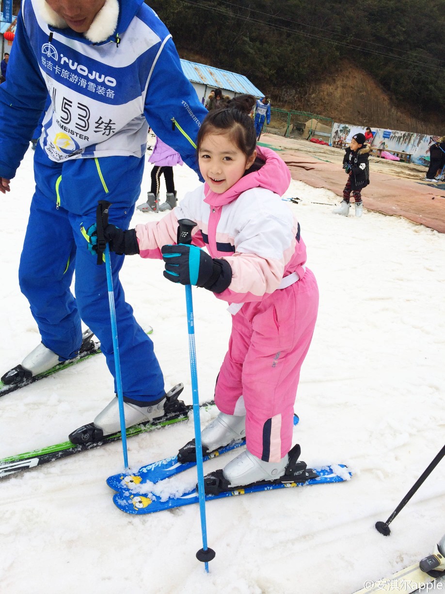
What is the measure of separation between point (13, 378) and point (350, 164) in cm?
701

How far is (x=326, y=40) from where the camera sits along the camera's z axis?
38062 mm

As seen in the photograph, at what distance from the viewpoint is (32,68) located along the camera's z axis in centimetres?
193

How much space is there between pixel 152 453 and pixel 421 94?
45.9 m

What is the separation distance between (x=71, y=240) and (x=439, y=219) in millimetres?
7383

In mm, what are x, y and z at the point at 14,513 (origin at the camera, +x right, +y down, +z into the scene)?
(-827, 860, 1729)

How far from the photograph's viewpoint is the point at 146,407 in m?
2.20

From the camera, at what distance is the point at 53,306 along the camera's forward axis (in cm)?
228

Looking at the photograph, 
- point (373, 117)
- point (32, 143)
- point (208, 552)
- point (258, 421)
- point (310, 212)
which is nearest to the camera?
point (208, 552)

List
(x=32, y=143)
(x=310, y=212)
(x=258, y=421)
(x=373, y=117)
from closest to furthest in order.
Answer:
(x=258, y=421) → (x=310, y=212) → (x=32, y=143) → (x=373, y=117)

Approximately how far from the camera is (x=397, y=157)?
2184 centimetres

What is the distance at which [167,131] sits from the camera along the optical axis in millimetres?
1817

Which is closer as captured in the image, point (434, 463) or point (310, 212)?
point (434, 463)

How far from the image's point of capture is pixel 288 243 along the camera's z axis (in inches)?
58.2

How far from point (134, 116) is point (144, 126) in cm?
16

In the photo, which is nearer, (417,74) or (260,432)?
(260,432)

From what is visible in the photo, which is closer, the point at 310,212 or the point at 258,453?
the point at 258,453

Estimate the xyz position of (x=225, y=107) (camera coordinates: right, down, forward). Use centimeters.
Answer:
(1, -70, 160)

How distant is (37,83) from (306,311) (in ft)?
5.23

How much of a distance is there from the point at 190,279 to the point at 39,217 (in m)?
1.16

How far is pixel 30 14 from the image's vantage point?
175 centimetres

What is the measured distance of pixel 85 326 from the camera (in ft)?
10.5

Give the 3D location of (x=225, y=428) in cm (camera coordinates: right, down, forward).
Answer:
(1, 66, 216)
